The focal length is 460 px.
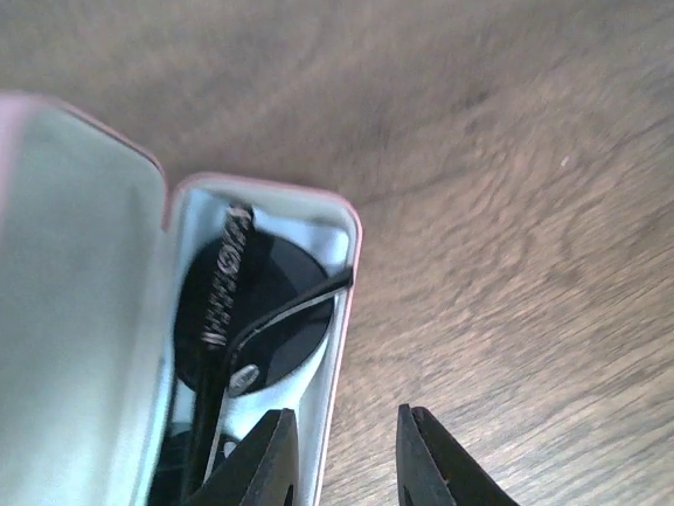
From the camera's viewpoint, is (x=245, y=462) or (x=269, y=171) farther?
(x=269, y=171)

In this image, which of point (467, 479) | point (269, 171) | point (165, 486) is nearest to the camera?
point (467, 479)

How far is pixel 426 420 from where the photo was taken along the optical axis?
8.3cm

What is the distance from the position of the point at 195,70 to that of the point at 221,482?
0.164 m

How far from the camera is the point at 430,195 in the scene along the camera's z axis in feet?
0.596

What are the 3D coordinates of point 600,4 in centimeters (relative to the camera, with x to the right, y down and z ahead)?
(11.0, -10.4, 19.0)

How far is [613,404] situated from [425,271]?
0.092 metres

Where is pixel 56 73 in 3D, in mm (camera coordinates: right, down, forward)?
(-110, -70, 181)

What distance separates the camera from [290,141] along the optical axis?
182 mm

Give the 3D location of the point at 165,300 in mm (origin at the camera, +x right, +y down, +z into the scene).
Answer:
(-63, 18, 168)

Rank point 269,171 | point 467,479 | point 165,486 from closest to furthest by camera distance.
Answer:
point 467,479, point 165,486, point 269,171

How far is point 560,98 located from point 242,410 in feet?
0.571

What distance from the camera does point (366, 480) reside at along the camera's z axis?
0.172 metres

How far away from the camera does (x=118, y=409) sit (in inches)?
6.18

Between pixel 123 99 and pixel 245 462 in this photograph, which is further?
pixel 123 99

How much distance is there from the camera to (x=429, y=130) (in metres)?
0.184

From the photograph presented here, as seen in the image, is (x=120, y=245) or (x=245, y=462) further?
(x=120, y=245)

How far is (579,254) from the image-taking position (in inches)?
7.14

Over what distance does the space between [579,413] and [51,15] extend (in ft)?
0.855

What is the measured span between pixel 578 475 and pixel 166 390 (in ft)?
0.529

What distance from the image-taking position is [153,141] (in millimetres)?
180

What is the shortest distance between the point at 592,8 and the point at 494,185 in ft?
0.284

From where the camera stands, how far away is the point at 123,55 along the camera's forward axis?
0.599ft
